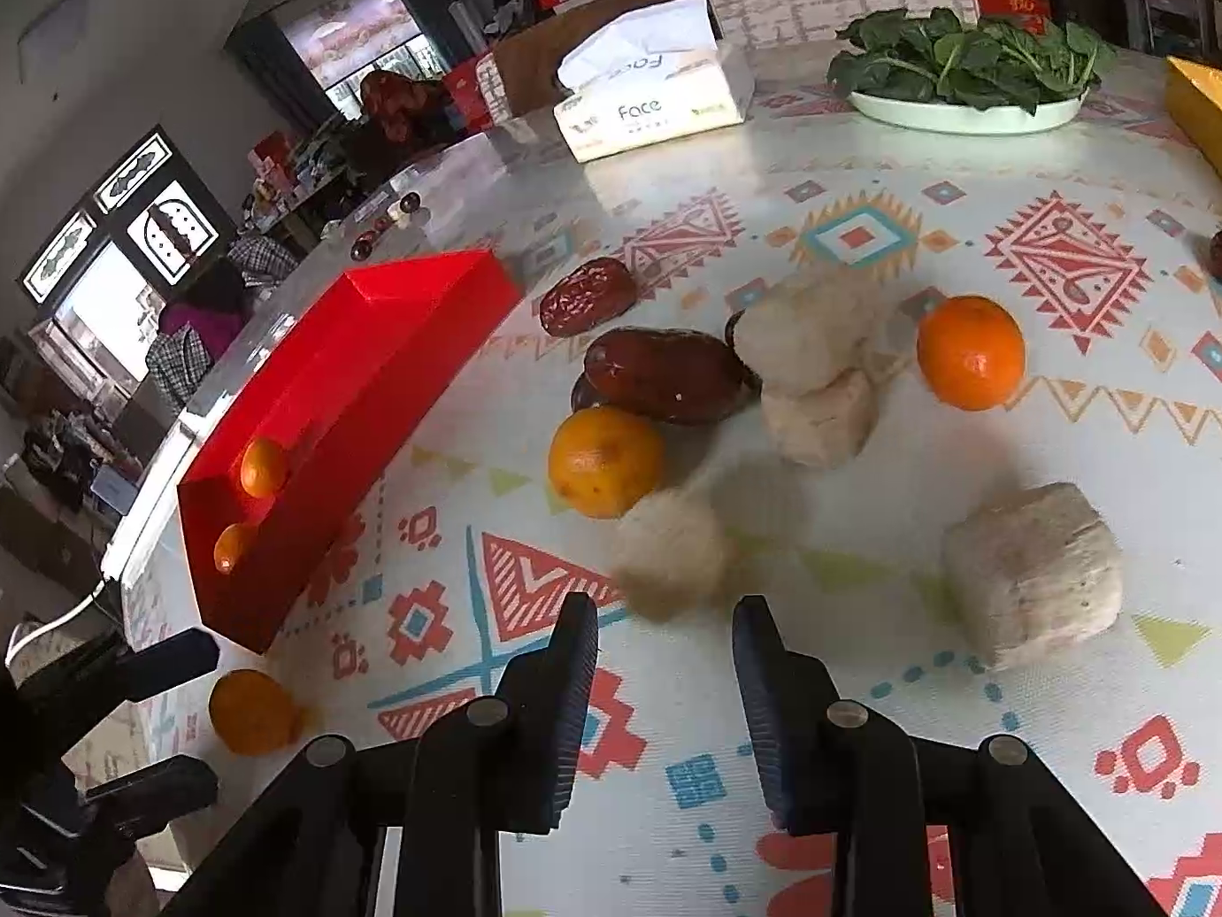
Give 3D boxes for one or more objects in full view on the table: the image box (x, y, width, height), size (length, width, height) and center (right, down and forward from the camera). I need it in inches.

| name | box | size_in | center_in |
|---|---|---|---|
| beige root chunk | [942, 482, 180, 187] | [1.3, 1.1, 1.3] | [3.2, 1.1, 3.3] |
| beige root chunk | [610, 489, 120, 131] | [1.1, 0.9, 1.1] | [0.7, 1.1, 5.1] |
| beige root chunk | [733, 266, 145, 130] | [1.5, 0.8, 1.7] | [2.2, -0.9, 5.3] |
| beige root chunk | [761, 368, 117, 99] | [1.2, 0.7, 0.8] | [2.3, -0.3, 5.4] |

